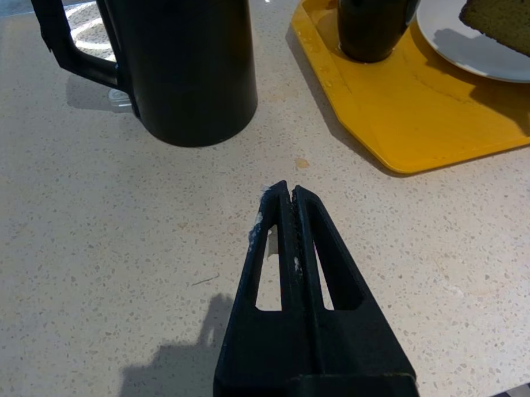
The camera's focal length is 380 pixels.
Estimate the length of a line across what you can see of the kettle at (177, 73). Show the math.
Real size: about 17.4 cm
Edges: (74, 73), (254, 73)
Apparent size = 254 - 74 = 180 px
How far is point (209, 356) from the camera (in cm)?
29.3
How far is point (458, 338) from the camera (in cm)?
29.8
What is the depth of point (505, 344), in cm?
29.6
